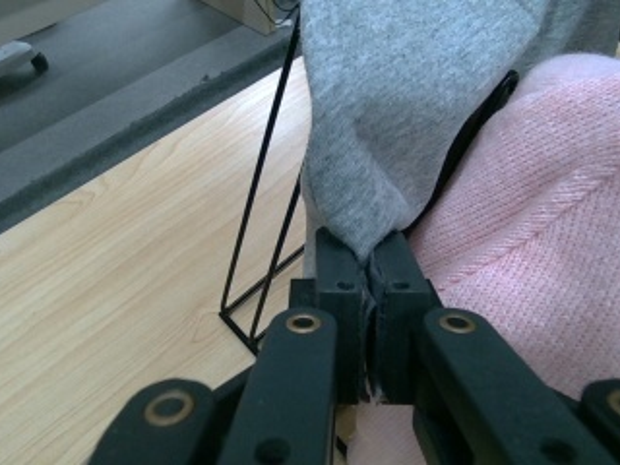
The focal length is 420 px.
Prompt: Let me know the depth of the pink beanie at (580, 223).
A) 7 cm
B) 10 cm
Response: B

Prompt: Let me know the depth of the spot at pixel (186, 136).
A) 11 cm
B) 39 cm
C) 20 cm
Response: B

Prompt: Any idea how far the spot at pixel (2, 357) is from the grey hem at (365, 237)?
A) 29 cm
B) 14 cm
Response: A

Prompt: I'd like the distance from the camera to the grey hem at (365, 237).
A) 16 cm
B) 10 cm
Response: B

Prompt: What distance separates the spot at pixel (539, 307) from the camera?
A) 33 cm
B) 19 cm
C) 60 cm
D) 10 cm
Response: D

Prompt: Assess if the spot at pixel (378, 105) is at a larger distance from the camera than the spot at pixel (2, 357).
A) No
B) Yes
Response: A

